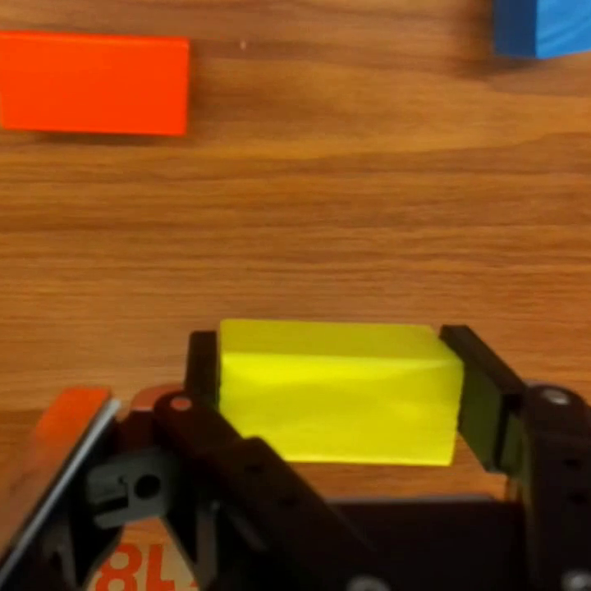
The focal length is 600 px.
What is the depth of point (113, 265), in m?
0.244
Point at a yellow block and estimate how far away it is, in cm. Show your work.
Pixel: (341, 391)
Opposite edges: (337, 461), (342, 323)
Size in the image = √((342 − 337)² + (461 − 323)²) = 138 px
Actual size ≈ 3.5 cm
Depth = focal length × actual size ÷ size in the image = 600 × 3.5 ÷ 138 = 15.2 cm
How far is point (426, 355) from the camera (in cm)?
14.6
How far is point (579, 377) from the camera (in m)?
0.268
